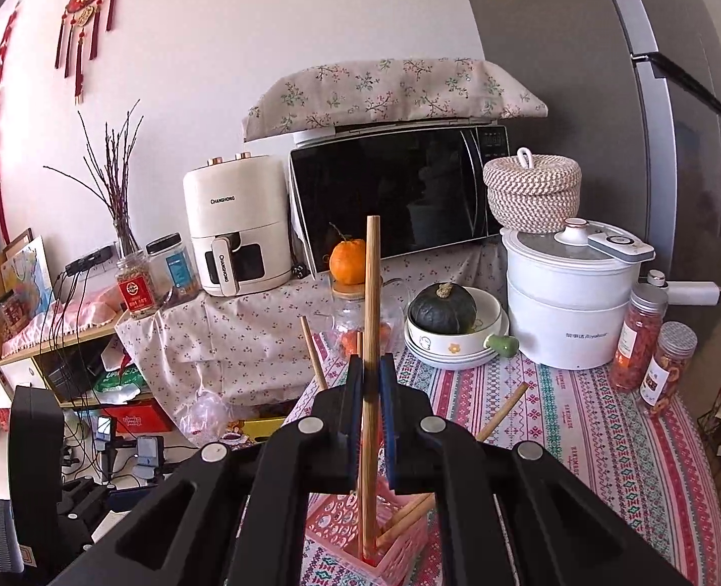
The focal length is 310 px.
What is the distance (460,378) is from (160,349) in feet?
2.212

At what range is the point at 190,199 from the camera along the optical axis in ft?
1.890

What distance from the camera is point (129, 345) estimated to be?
618mm

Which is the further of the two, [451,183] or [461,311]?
[451,183]

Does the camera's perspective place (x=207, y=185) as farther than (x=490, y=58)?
No

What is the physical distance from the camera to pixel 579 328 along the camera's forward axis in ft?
1.093

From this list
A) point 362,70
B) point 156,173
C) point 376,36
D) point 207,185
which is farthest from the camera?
point 156,173

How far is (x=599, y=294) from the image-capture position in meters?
0.302

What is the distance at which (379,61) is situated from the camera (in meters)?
0.449

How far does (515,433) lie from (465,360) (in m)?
0.132

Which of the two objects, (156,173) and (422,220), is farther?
(156,173)

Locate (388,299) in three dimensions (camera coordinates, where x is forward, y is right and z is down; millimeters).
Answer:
(516, 46, 11)

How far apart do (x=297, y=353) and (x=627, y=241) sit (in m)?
0.661

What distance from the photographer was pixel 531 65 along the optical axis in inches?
21.50

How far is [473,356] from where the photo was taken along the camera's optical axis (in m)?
0.417

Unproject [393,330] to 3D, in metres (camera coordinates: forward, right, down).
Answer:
(0.550, 0.059, 0.067)

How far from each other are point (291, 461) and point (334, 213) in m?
0.534

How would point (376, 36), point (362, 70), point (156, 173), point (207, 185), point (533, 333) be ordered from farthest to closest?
point (156, 173)
point (376, 36)
point (207, 185)
point (362, 70)
point (533, 333)

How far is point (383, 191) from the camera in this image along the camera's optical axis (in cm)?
56.2

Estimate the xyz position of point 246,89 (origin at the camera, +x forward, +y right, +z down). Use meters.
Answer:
(0.694, -0.327, -0.570)

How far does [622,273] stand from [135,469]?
1.065m

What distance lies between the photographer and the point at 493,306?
46.5cm

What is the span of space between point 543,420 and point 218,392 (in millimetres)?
645
